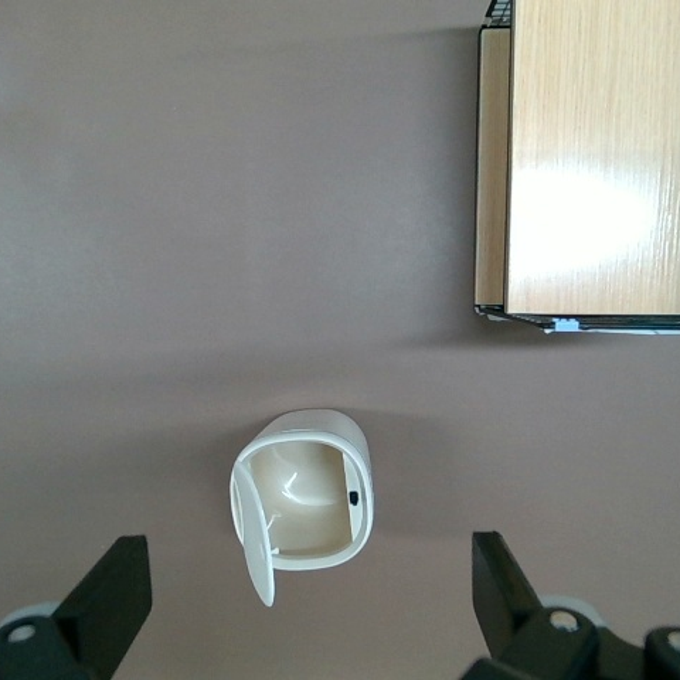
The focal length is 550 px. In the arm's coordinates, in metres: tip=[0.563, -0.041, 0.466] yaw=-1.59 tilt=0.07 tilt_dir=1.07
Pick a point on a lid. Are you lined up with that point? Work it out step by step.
Lid: pixel (264, 581)
Spot straight below the gripper: (369, 347)
Gap right in the picture ≈ -0.082 m
Gap up in the picture ≈ -0.168 m
Picture right, in the arm's axes = (cos(yaw), sin(yaw)) = (cos(-1.59), sin(-1.59)) = (-0.019, -1.000)
Picture up, in the arm's axes = (-sin(yaw), cos(yaw)) = (1.000, -0.019)
Move = gap right × picture right + gap up × picture up = -0.082 × (-0.019, -1.000) + (-0.168) × (1.000, -0.019) = (-0.166, 0.085) m
Goal = tip + move = (0.563, -0.041) + (-0.166, 0.085) = (0.397, 0.044) m
Length of the move = √((-0.166)² + 0.085²) = 0.186 m
Lined up (within 0.02 m)? 0.186 ≥ 0.02, so no
